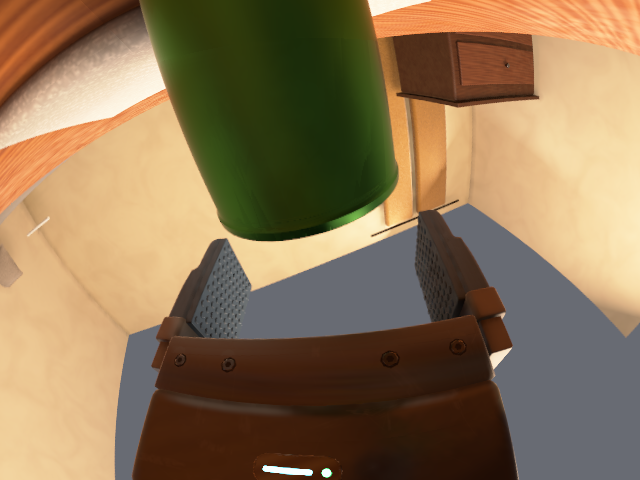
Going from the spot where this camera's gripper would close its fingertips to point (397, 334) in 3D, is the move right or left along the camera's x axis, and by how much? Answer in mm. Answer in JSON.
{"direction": "right", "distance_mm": 18}

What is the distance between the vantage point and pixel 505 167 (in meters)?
2.11

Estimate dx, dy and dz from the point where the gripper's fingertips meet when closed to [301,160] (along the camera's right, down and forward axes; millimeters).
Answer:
(-6, -23, -81)

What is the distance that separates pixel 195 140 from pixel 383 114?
0.04 meters

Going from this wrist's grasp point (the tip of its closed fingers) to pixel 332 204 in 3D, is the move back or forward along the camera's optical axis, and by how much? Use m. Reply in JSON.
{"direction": "back", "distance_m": 0.074}

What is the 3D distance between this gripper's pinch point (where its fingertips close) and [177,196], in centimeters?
209.2

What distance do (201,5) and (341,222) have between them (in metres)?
0.06

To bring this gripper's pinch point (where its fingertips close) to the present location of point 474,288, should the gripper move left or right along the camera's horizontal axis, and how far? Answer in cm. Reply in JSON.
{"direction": "right", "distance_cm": 4.8}

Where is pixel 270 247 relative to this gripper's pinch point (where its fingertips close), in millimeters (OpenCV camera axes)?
(-468, 64, 2255)

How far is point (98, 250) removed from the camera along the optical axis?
1784 millimetres

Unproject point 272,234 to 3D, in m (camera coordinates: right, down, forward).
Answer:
(-0.011, -0.001, 0.060)

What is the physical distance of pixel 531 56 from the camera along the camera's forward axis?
113.2 cm

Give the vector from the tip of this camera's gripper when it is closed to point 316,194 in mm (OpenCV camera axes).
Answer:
(-3, -17, -76)

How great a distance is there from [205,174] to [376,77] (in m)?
0.05

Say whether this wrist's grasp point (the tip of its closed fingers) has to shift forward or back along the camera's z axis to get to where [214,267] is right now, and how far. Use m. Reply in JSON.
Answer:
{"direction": "back", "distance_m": 0.021}

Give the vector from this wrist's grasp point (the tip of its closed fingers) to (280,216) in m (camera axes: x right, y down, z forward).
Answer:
(-0.012, -0.012, -0.073)

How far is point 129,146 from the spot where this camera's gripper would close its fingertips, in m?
2.11

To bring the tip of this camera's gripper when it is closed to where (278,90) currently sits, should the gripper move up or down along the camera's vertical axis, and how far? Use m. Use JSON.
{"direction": "up", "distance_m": 0.034}

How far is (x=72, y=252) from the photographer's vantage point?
1674 millimetres

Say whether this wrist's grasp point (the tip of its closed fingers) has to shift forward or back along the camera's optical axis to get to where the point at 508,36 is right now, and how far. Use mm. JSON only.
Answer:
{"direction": "forward", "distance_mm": 886}
